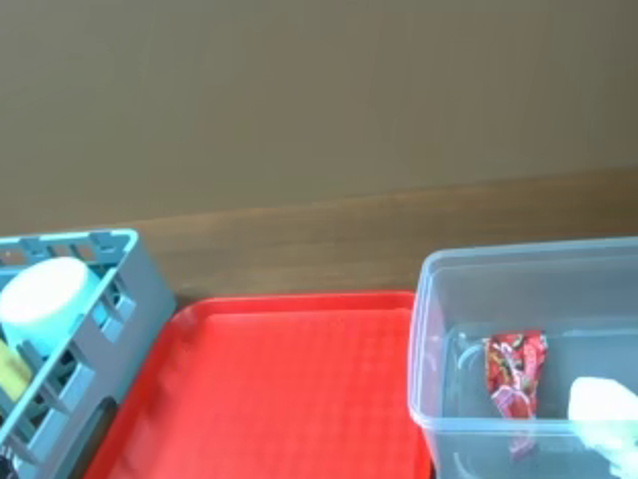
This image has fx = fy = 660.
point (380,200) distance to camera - 0.84 m
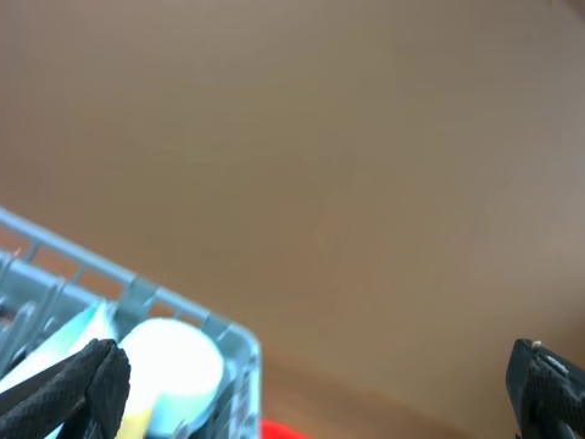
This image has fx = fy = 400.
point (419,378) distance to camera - 0.74 m
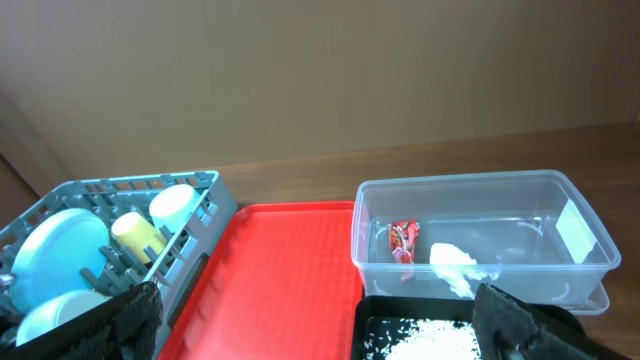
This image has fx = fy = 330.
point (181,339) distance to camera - 0.51 m
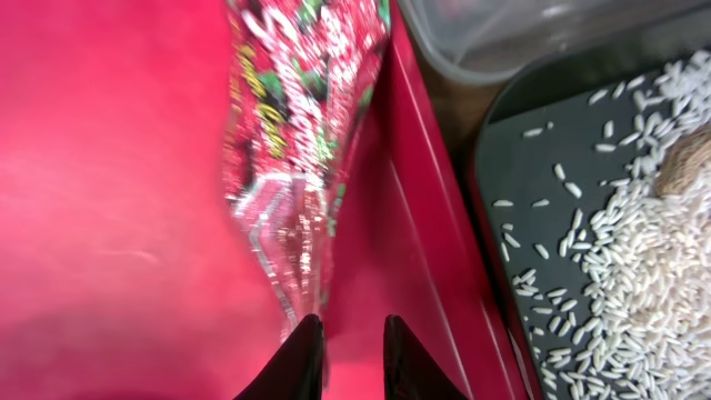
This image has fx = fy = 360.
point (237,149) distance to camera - 0.11 m
